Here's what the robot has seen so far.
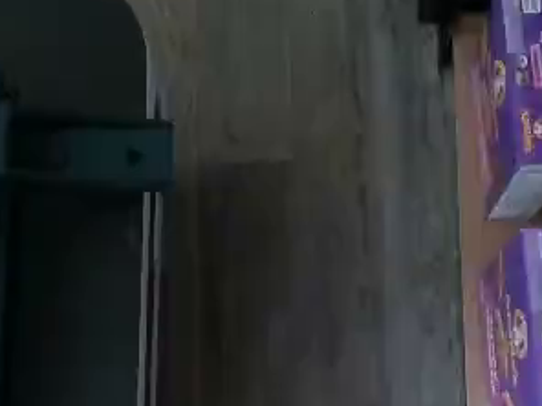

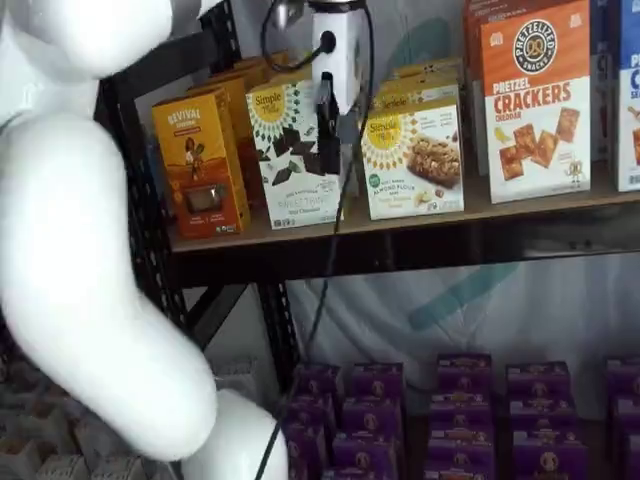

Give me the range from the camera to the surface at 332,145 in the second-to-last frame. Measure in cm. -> 103.7 centimetres
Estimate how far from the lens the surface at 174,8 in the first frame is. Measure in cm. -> 107.6 centimetres
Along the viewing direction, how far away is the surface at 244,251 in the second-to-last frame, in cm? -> 102.5 centimetres
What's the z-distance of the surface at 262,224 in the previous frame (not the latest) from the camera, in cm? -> 102.8 centimetres
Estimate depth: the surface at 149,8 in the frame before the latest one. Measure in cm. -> 107.5 centimetres
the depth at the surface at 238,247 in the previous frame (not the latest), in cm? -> 102.6 centimetres
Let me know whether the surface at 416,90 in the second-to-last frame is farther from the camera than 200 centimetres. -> no
